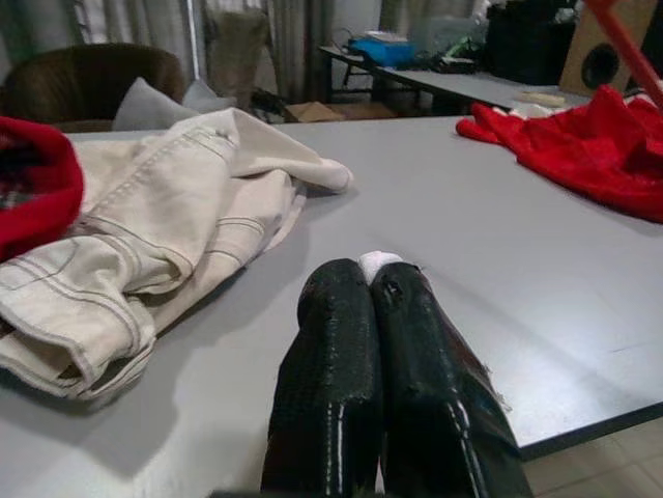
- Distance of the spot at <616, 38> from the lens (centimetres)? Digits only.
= 22.6
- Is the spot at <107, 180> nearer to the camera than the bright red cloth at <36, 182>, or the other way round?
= bright red cloth at <36, 182>
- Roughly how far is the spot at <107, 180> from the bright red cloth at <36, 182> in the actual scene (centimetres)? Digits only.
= 6.8
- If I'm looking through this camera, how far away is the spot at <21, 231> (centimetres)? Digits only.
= 27.0
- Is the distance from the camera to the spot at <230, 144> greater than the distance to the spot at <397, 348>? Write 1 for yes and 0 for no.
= 1
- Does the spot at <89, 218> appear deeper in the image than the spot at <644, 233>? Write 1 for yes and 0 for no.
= 0
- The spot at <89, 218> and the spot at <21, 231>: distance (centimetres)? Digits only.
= 5.3
